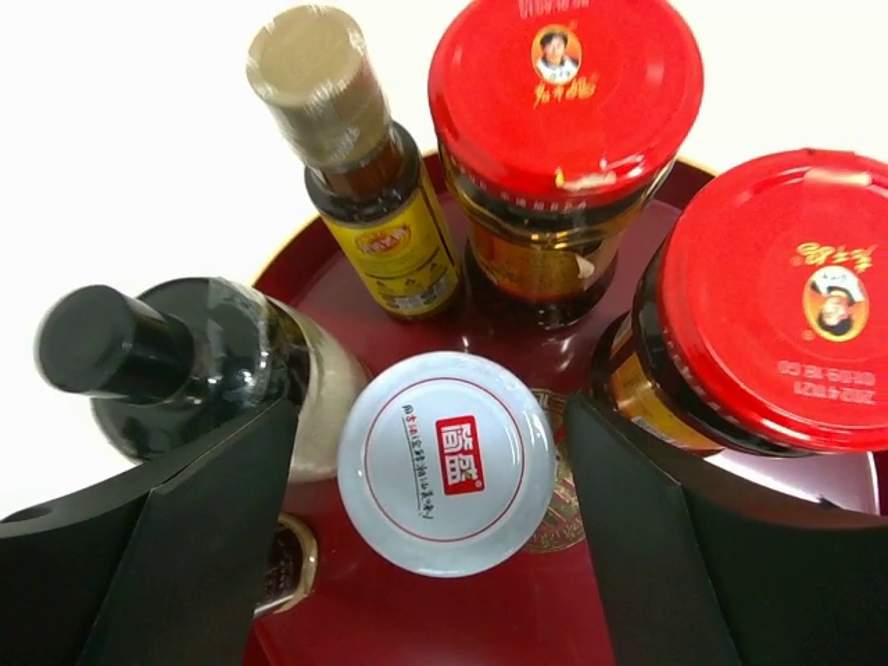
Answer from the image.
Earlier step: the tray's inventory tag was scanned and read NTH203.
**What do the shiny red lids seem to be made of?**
They seem to be made of painted metal.

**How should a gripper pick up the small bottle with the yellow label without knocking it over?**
Grip it gently around its body, keep it upright and lift it straight up, clear of its neighbours.

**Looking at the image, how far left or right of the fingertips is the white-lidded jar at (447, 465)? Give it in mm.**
5 mm right, approximately.

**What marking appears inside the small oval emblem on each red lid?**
Each oval emblem shows a portrait of a person.

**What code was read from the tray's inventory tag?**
The tray's inventory tag read NTH203.

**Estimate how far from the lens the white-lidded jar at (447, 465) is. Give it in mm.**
Approximately 150 mm.

